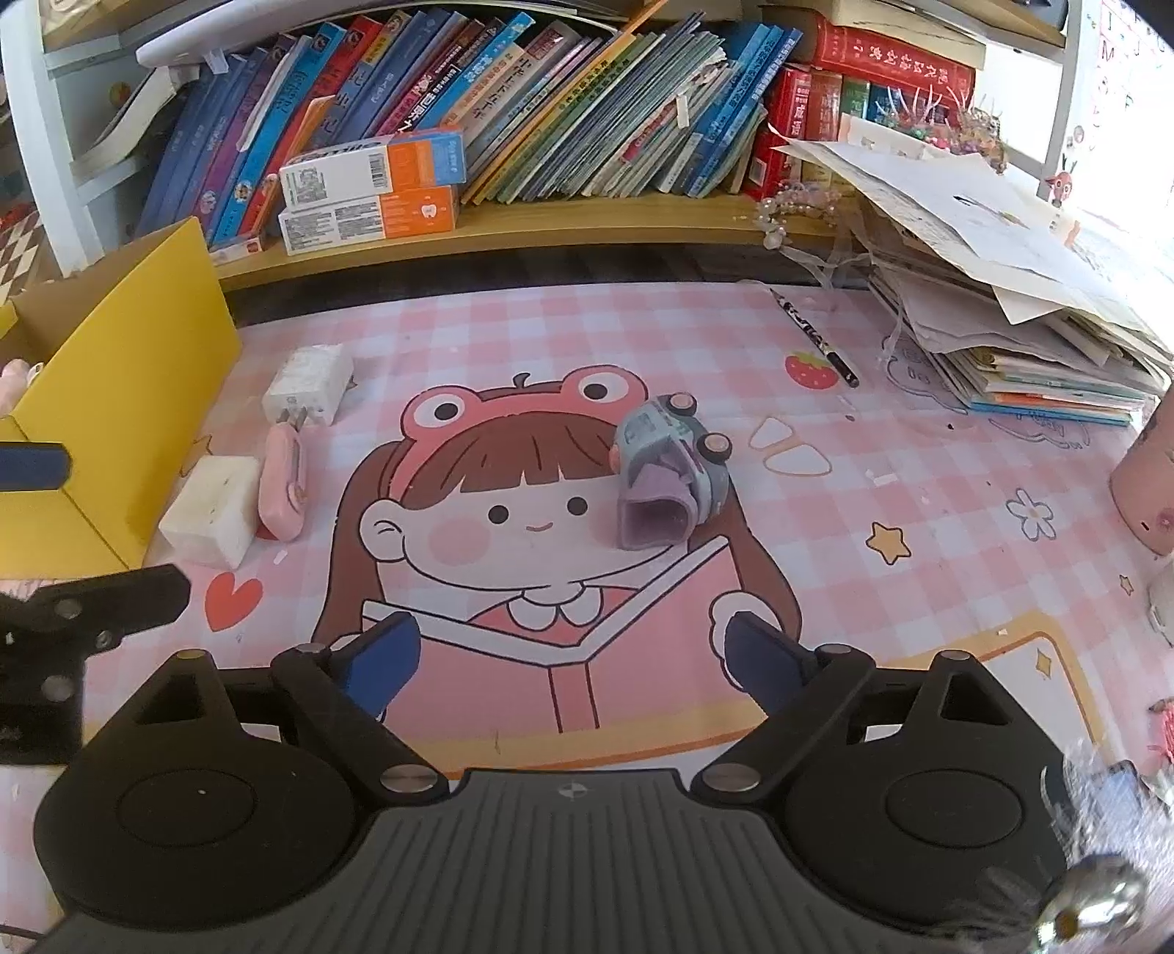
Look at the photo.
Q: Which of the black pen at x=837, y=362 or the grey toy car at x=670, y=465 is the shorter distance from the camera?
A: The grey toy car.
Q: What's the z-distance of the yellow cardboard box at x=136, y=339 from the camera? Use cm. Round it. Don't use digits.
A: Twenty-three centimetres.
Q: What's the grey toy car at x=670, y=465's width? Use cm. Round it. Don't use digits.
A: Five centimetres.
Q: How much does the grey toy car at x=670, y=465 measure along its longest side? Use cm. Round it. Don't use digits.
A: Seven centimetres.
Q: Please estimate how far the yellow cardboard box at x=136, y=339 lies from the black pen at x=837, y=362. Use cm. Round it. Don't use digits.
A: Forty-four centimetres.
